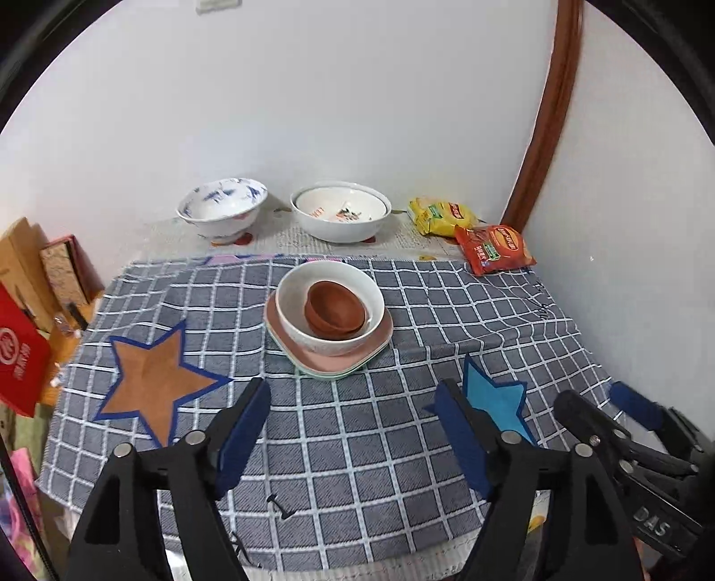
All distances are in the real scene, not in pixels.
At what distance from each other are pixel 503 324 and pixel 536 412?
162 millimetres

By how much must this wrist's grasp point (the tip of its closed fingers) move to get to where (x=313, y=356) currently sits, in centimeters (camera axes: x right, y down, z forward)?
(-4.3, 1.5, 16.1)

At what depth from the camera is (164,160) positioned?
0.426 meters

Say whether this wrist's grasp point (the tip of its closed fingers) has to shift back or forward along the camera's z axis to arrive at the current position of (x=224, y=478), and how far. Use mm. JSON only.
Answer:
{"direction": "back", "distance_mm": 69}

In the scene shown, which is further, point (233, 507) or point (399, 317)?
point (399, 317)

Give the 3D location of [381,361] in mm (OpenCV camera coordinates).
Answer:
(35, 64, 342)

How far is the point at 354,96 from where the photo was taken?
0.439 m

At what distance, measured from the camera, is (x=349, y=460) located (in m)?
0.253

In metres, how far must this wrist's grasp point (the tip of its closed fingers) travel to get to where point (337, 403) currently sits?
0.182

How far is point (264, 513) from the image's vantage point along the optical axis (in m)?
0.200

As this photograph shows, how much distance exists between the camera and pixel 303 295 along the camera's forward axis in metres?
0.324

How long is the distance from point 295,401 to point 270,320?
0.319ft

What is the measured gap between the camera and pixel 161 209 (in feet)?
1.643

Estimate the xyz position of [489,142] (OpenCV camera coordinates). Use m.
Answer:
(0.351, -0.434, 0.550)

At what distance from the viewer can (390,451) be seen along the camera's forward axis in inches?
10.41

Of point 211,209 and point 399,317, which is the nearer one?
point 399,317

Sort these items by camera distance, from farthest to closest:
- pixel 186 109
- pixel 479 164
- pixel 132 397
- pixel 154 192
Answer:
pixel 479 164 → pixel 154 192 → pixel 186 109 → pixel 132 397

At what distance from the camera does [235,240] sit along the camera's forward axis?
48.6 cm

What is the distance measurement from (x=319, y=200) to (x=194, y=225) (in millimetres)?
271

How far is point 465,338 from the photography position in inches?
15.22

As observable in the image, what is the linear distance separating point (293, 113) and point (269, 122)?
5.2cm

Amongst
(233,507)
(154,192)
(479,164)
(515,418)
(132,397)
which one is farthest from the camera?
(479,164)

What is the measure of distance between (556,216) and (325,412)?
0.743 meters

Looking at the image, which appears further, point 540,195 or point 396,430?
point 540,195

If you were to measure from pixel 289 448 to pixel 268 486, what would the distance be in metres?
0.048

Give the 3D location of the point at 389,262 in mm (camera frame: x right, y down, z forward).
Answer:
(63, -86, 478)

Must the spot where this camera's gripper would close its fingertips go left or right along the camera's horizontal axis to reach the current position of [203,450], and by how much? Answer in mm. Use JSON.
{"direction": "left", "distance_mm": 45}
